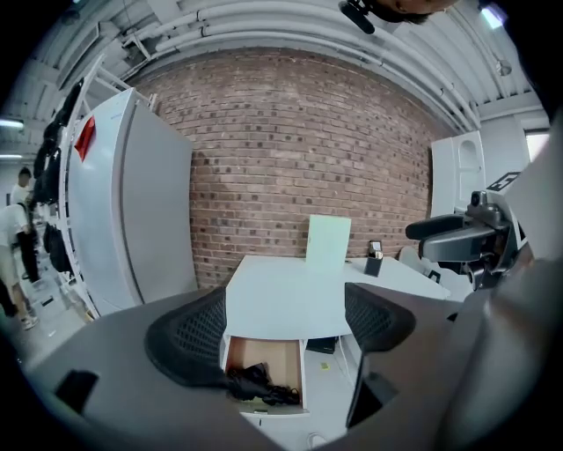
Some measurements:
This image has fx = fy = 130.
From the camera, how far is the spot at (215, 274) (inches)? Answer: Approximately 36.3 inches.
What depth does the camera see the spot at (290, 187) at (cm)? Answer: Approximately 86.3 centimeters.
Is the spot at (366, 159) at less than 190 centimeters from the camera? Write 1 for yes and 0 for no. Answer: 1
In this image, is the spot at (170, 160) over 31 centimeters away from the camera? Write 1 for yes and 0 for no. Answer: 1
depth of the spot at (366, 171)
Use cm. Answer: Approximately 88.7 centimeters.
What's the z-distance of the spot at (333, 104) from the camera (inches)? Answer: Approximately 30.7 inches.
